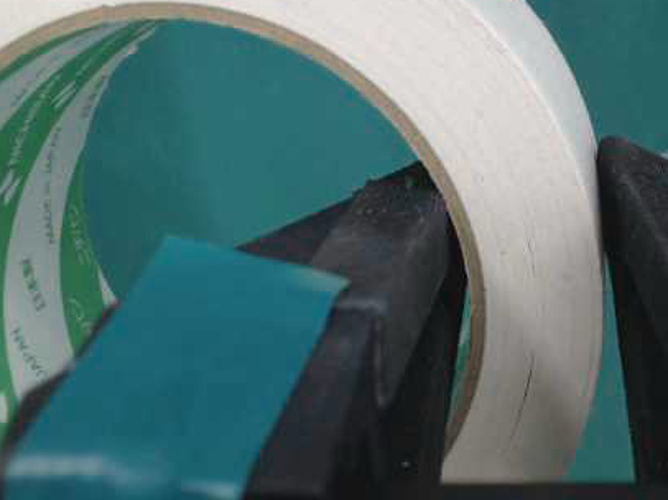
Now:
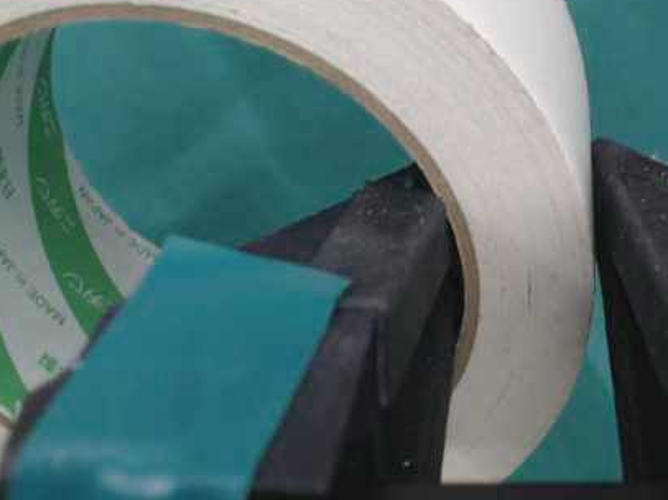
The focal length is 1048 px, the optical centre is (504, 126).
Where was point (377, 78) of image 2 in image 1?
moved
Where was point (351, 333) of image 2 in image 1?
on the gripper
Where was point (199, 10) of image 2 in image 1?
moved
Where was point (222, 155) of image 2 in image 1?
out of view
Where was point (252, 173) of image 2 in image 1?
[580, 16]
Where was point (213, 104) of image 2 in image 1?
out of view
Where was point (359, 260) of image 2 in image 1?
on the gripper
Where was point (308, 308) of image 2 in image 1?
on the gripper
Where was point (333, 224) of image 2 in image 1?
on the gripper
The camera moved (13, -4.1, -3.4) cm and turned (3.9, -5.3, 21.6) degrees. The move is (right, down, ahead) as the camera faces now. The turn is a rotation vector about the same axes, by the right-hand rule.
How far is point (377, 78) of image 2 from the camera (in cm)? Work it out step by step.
Match in image 1: it moved, so can't triangulate
Depth ~ 11.5 cm
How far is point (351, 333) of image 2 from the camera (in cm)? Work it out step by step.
Match in image 1: it moves with the camera, so can't triangulate
Depth ~ 8.3 cm
